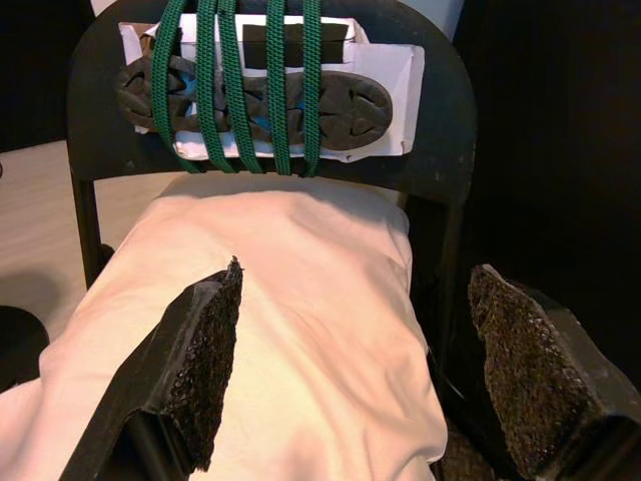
Identify whichever of the spot at (245, 214) and the spot at (550, 466) lies farther from the camera.
Options: the spot at (550, 466) | the spot at (245, 214)
the spot at (245, 214)
Identify whichever of the spot at (510, 428) and the spot at (144, 130) lies farther from the camera.
Options: the spot at (144, 130) | the spot at (510, 428)
the spot at (144, 130)
Identify whichever of the spot at (69, 418) and the spot at (372, 19) lies farther from the camera.
Options: the spot at (69, 418) | the spot at (372, 19)
the spot at (372, 19)
Can you measure the spot at (69, 418) to the spot at (144, 130)?
Options: 13 centimeters | 26 centimeters | 6 centimeters
26 centimeters
How far is the spot at (539, 31) from me, looking through this camera?
Options: 41 centimeters | 88 centimeters | 19 centimeters | 188 centimeters
41 centimeters
Distance of the spot at (372, 19) relative to the spot at (550, 466)?
Options: 63 centimeters | 37 centimeters | 107 centimeters
37 centimeters
How far from the spot at (245, 214) is the spot at (510, 428)?
Options: 74 centimeters | 7 centimeters | 34 centimeters | 16 centimeters
34 centimeters
